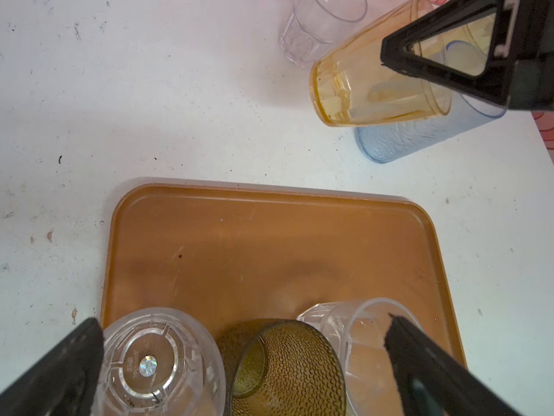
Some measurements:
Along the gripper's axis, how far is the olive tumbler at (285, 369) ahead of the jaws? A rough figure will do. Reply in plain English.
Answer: The approach depth from the fingertips to the olive tumbler at (285, 369) is about 8 centimeters.
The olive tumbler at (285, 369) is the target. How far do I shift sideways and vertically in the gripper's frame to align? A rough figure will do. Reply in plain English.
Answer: Aligning the claw with the olive tumbler at (285, 369) in the gripper frame takes 3 centimeters right and 15 centimeters down.
